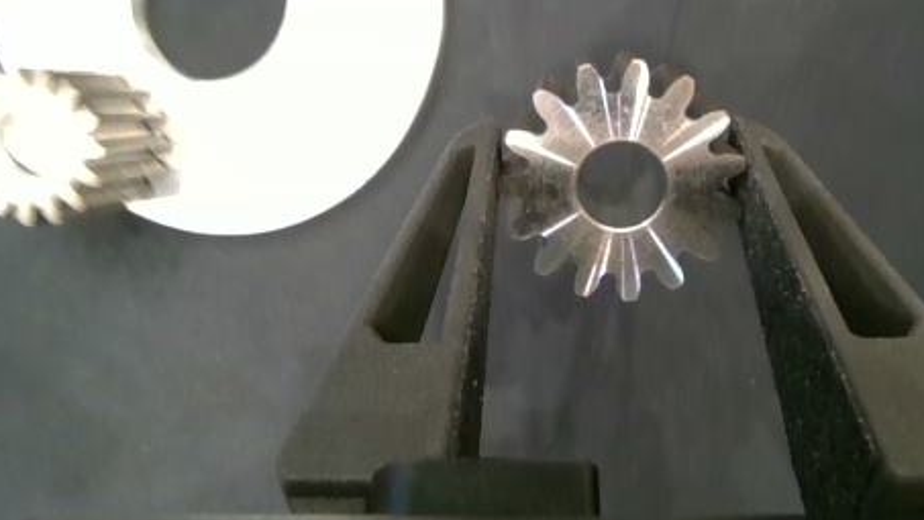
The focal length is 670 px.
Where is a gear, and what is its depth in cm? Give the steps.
Position in the image: (64, 145)
Edge pixels: (51, 220), (60, 74)
Size in the image = √((60 − 51)² + (220 − 74)²) = 146 px
Actual size ≈ 3.8 cm
Distance = focal length × actual size ÷ size in the image = 670 × 3.8 ÷ 146 = 17.4 cm
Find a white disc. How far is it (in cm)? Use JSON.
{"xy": [286, 129], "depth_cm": 19.2}
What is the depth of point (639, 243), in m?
0.112
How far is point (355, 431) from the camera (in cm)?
6.6
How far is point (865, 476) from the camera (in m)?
0.066
